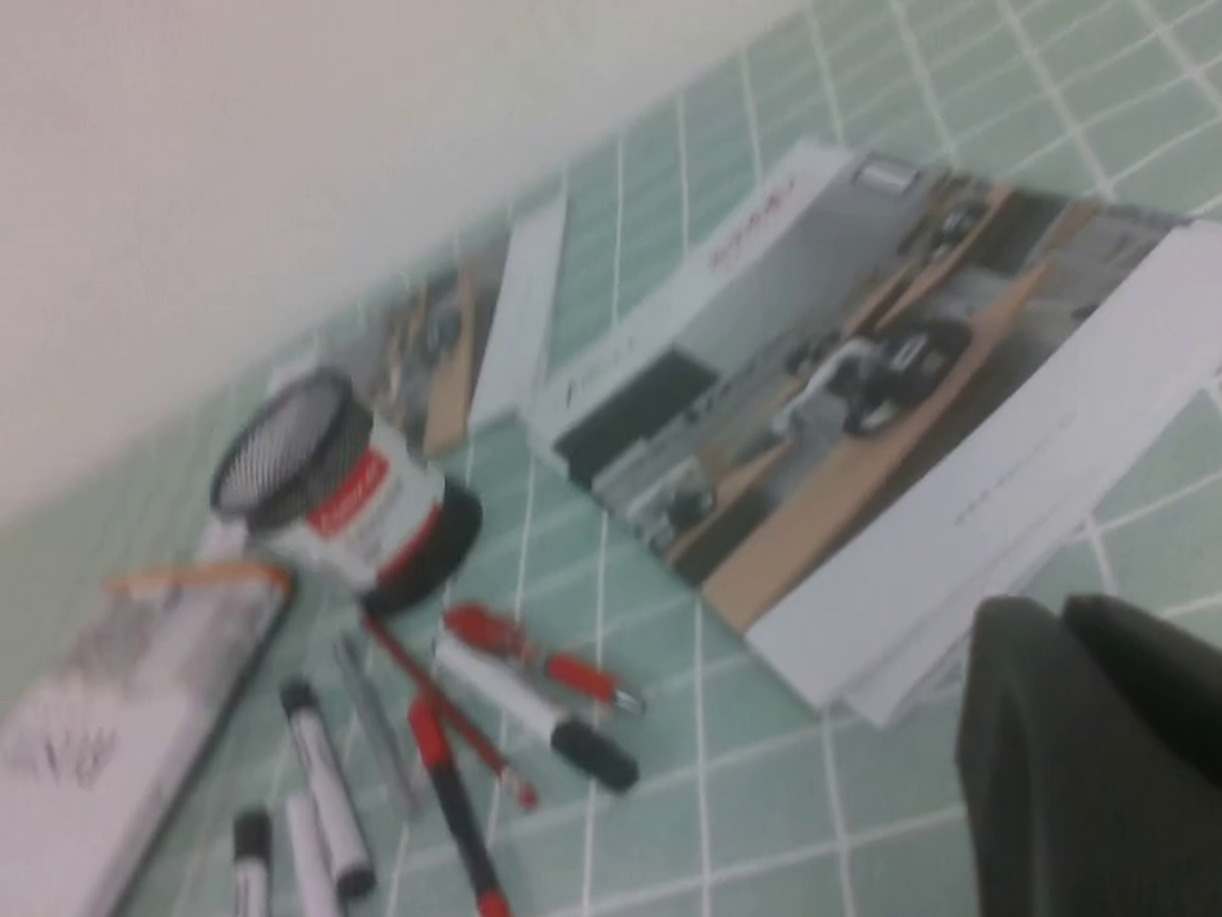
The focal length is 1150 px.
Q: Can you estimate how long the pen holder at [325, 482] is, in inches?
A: About 4.8 inches
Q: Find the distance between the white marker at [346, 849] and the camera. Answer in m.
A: About 0.470 metres
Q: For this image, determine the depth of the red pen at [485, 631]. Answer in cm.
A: About 50.8 centimetres
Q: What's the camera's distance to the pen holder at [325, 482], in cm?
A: About 52.8 centimetres
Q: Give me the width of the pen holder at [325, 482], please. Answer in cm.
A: About 7.7 centimetres
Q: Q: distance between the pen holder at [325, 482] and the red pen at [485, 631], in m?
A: About 0.102 metres
